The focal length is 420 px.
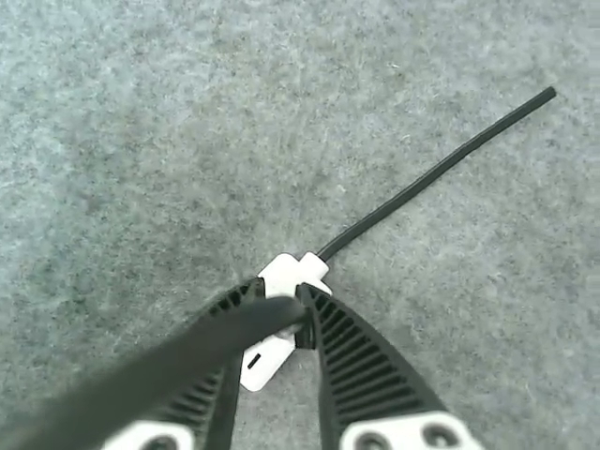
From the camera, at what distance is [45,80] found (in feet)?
0.68

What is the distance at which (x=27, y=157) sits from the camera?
201 mm

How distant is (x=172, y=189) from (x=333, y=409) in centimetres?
14.5

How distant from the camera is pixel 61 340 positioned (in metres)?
0.19

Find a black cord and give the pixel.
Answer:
[430, 173]

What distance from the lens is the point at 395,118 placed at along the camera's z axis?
210mm

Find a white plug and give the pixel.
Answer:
[293,272]

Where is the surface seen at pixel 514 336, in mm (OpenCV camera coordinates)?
(98, 52, 192)

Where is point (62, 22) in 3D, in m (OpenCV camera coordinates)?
(-0.116, -0.098, 0.211)

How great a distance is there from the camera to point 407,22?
0.715 ft

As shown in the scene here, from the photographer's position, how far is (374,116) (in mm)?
210

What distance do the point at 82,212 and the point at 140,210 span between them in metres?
0.03

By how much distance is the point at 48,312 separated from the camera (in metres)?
0.19

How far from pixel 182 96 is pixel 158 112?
1.4 cm

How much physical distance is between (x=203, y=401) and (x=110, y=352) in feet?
0.41

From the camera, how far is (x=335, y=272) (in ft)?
0.64
